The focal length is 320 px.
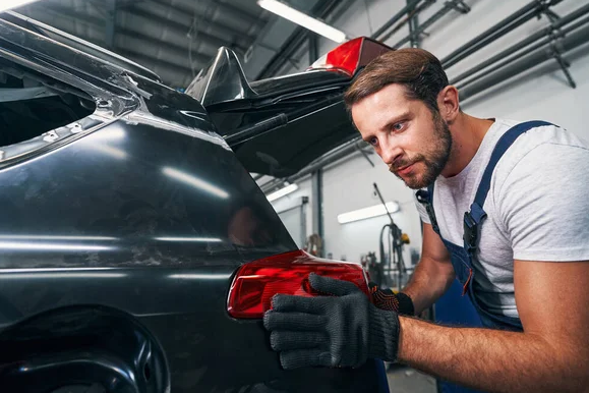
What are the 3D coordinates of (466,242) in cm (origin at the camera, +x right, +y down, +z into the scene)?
(61, 16, 112)

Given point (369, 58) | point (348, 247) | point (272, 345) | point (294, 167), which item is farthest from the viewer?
point (348, 247)

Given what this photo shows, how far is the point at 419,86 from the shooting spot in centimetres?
110

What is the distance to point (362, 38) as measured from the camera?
1147mm

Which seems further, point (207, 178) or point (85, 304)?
point (207, 178)

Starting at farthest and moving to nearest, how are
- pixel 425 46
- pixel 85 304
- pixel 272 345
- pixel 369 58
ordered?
pixel 425 46
pixel 369 58
pixel 272 345
pixel 85 304

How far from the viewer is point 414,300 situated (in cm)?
143

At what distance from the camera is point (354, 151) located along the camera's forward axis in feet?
17.6

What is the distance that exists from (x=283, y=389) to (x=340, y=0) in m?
6.53

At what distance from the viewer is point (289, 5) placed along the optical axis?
13.9ft

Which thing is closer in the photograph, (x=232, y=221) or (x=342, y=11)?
(x=232, y=221)

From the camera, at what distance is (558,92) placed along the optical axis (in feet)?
9.39

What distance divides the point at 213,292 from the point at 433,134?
0.91m

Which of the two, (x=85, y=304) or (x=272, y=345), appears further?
(x=272, y=345)

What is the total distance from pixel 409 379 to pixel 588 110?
2809 millimetres

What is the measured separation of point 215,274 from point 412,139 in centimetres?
82

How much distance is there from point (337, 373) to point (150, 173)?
1.78 feet

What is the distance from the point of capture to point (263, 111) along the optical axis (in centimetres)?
105

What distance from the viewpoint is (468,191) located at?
3.78ft

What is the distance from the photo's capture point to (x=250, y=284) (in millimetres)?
586

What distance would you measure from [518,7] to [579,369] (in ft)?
12.1

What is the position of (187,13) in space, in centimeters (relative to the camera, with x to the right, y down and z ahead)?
(-197, -336, 585)

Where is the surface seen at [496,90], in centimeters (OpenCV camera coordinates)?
(217, -114, 338)
